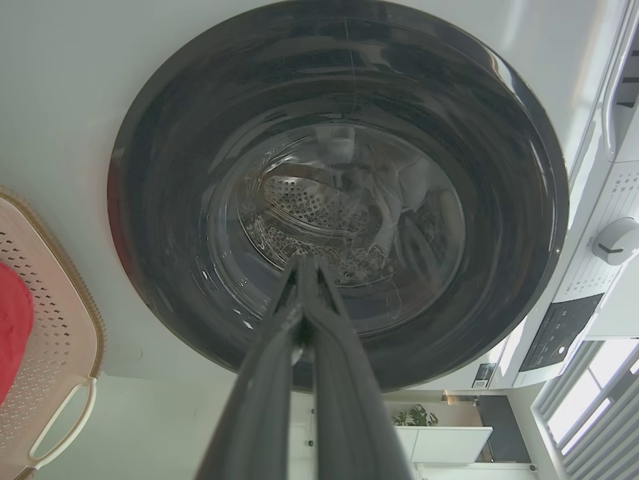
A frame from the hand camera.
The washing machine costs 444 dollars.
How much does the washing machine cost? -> The washing machine costs 444 dollars.
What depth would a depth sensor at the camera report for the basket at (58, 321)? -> I'd estimate 40.0 cm.
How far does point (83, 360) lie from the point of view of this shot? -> About 41.0 cm.
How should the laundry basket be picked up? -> Grip it by its loop handle.
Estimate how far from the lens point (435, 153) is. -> About 30.9 cm.
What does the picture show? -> A gripper points at the round dark door of a white front-loading washing machine, with a pale laundry basket holding something red off to one side.
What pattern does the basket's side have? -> The basket's side is covered in small round holes.
